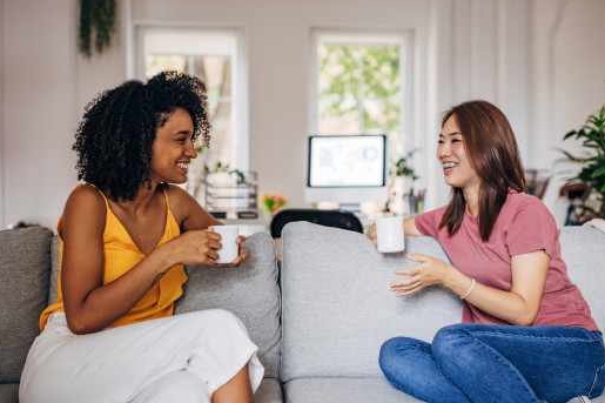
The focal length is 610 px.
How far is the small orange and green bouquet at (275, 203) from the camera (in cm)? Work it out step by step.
Opposite edges: (260, 201), (288, 201)
Actual span ≈ 18.5 cm
Span in the image = 288 - 260 = 28 px
Distance = focal length · actual span / span in the image = 610 · 18.5 / 28 = 403.0 cm
